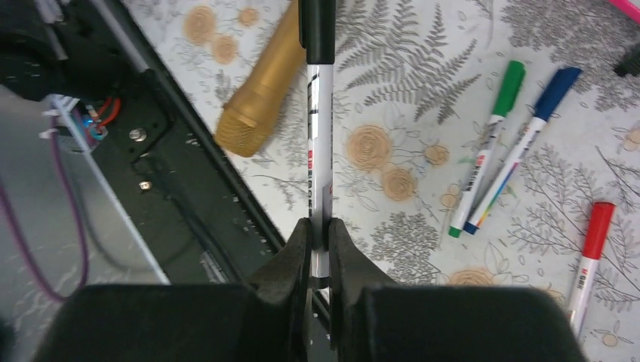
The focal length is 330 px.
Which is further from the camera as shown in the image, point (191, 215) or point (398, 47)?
point (191, 215)

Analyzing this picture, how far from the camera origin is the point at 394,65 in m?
0.28

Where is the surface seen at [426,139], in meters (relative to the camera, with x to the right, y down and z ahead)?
(0.086, -0.037, 0.271)

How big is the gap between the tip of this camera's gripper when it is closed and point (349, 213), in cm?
14.4

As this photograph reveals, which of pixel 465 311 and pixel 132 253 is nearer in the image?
pixel 465 311

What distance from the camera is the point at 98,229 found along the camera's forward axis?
1.228 feet

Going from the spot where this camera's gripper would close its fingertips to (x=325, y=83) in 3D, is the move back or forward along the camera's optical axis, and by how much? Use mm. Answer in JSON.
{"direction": "back", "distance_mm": 27}

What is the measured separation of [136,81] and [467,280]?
37.8cm

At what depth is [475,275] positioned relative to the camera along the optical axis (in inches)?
10.36

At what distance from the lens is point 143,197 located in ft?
1.15

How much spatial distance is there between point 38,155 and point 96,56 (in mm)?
181

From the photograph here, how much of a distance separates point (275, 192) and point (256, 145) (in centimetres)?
5.1

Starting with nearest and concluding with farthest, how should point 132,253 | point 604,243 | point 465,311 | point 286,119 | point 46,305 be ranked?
1. point 465,311
2. point 604,243
3. point 286,119
4. point 132,253
5. point 46,305

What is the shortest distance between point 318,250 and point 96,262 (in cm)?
38.5

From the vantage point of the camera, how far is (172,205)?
34.1cm

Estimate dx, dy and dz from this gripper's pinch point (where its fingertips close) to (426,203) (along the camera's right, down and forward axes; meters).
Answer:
(0.087, -0.003, 0.123)

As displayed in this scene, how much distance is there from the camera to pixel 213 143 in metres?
0.33

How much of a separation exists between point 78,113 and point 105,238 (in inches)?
5.96

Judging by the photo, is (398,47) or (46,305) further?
(46,305)

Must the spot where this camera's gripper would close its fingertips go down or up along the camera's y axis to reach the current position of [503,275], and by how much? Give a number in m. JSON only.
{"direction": "down", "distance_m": 0.054}

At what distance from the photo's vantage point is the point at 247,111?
269 millimetres

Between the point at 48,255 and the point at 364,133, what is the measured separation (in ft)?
1.36

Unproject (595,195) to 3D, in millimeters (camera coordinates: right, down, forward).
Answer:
(201, 8, 238)

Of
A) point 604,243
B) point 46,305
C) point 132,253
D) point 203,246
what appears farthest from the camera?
point 46,305

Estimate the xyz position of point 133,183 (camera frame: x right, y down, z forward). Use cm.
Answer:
(-20.8, -0.1, 35.5)

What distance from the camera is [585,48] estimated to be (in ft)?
0.78

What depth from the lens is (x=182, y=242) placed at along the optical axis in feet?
1.11
